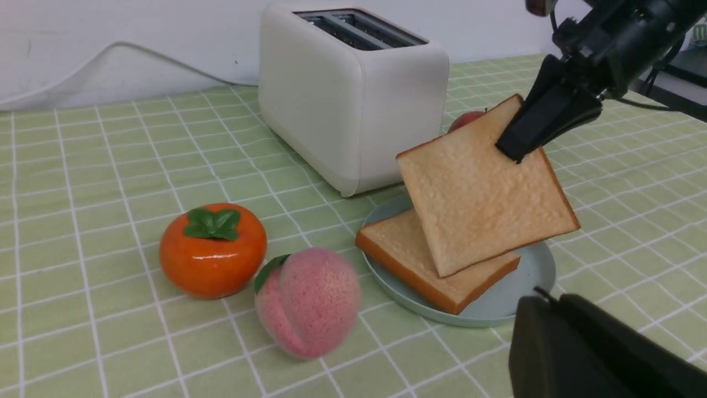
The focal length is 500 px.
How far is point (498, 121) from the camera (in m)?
0.414
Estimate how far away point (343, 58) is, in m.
0.468
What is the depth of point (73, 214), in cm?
49.0
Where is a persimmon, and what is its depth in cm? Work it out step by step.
Pixel: (214, 238)
Opposite edges: (177, 287), (247, 209)
Apparent size = √((247 - 177)² + (287 - 209)²) = 105 px
Actual size ≈ 8.5 cm
Distance = focal length × actual size / apparent size = 500 × 8.5 / 105 = 40.5 cm
